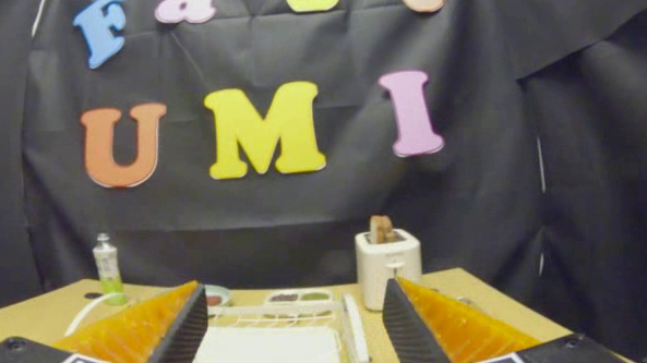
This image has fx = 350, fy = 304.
> How far apart are the point at [232, 104] and the point at [467, 297] in real space, point to point in cm?
89.5cm.
> How far apart are the point at [243, 252] and the point at [491, 237] in real space, point to point in cm?
78.3cm.
> How far apart are the point at [323, 116] and the point at [430, 105] in real space, point to point in cm?
34.6cm.
> In this image, which is closer: the point at [467, 297] or the point at [232, 104]?
The point at [467, 297].
> For this photo, is the point at [323, 116] or the point at [224, 352] closer to the camera?
The point at [224, 352].
